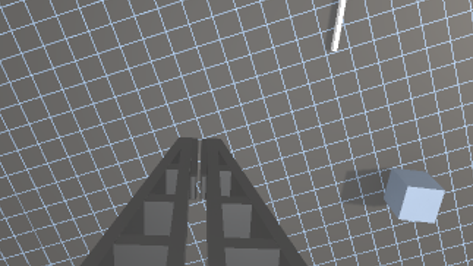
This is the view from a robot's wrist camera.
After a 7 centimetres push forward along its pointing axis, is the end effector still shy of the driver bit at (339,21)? Yes
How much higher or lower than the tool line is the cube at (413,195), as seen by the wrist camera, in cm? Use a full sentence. In tool coordinates, the vertical delta from the gripper's pointing axis to the cube at (413,195) is 8.2 centimetres down.
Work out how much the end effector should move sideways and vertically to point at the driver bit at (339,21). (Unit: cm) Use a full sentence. Centering the claw on the driver bit at (339,21) means moving it 8.0 centimetres to the right and 2.1 centimetres up.
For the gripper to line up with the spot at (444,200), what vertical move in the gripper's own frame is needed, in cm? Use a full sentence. In the eye-in-hand camera, the up/down gap between the gripper's aim and the spot at (444,200) is 10.1 centimetres down.
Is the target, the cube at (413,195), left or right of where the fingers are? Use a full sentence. The cube at (413,195) is positioned to the gripper's right.
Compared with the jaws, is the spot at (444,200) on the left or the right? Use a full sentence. The spot at (444,200) is positioned to the gripper's right.
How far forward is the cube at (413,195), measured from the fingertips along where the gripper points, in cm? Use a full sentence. The axial distance from the jaws to the cube at (413,195) is 10.2 centimetres.
